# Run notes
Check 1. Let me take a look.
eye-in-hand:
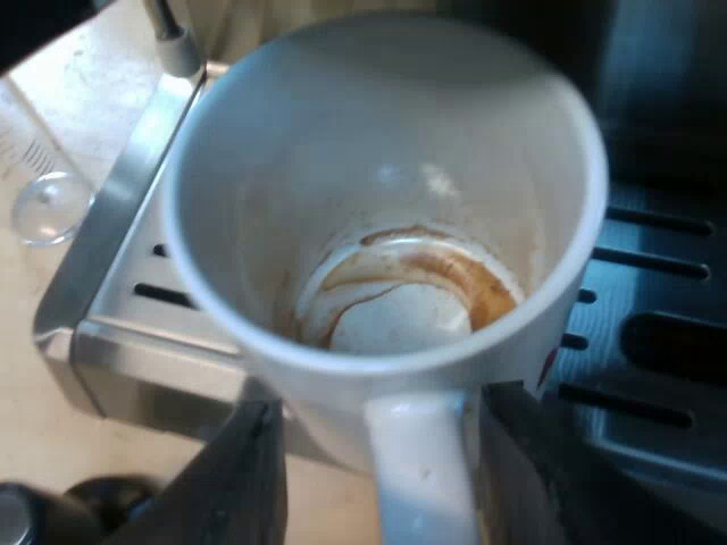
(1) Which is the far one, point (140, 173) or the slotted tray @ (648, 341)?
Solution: Point (140, 173)
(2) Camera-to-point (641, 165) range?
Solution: 23 centimetres
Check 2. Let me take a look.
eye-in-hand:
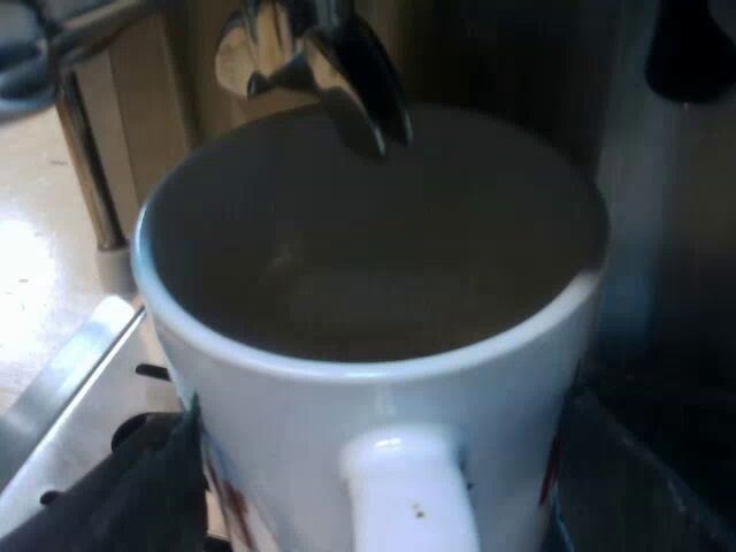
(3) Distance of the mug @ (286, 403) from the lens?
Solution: 10 centimetres
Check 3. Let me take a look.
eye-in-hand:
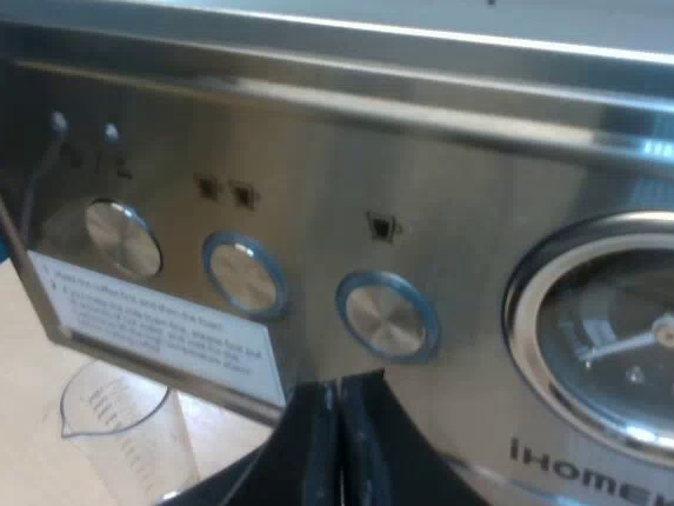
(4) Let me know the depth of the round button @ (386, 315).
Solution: 13 centimetres
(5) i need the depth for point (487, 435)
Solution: 13 centimetres
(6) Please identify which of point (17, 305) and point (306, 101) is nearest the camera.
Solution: Point (306, 101)
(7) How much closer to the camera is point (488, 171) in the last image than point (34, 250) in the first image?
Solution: 22 centimetres
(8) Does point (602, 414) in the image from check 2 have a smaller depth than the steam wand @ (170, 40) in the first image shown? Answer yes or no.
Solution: Yes
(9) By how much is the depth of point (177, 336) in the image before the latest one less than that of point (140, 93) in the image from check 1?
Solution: 25 centimetres
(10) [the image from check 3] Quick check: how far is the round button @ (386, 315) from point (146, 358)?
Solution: 8 centimetres
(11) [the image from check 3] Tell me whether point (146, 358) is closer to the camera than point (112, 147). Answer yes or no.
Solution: No
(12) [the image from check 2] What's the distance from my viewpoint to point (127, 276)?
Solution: 21 centimetres
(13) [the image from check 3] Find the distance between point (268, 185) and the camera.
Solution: 12 centimetres
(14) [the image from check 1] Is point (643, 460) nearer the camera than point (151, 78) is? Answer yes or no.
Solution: Yes
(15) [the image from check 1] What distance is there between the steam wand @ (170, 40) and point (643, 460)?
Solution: 19 centimetres
